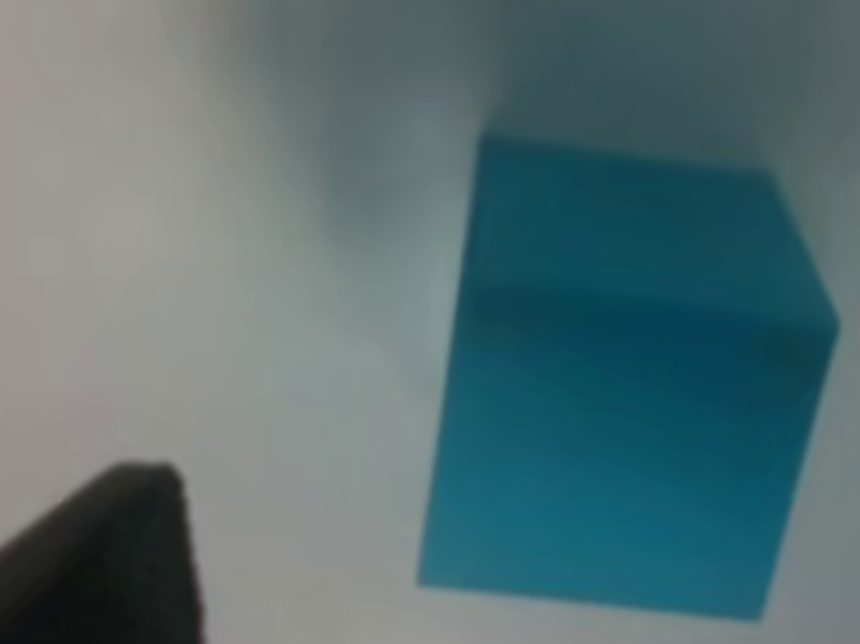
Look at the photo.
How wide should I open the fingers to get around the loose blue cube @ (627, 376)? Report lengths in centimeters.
3.8
